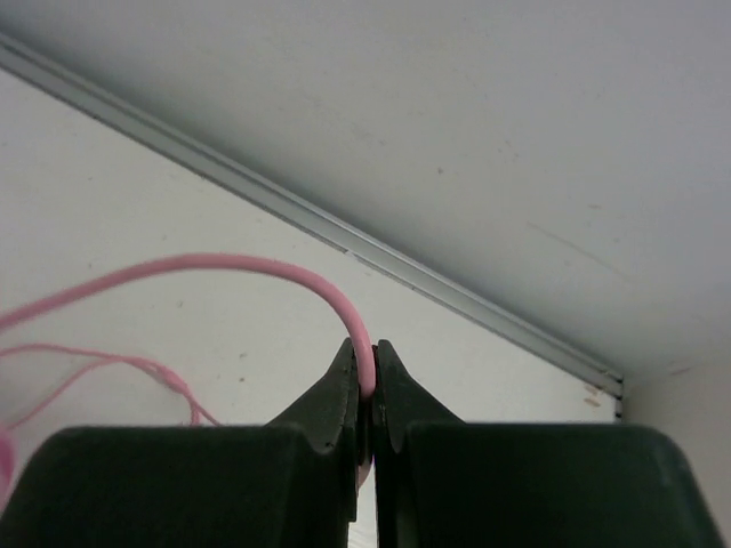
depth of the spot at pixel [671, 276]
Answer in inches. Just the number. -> 21.3
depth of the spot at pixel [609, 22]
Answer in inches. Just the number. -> 13.8
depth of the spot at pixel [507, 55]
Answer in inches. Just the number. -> 15.6
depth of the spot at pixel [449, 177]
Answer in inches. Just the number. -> 20.9
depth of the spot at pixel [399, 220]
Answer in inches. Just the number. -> 24.4
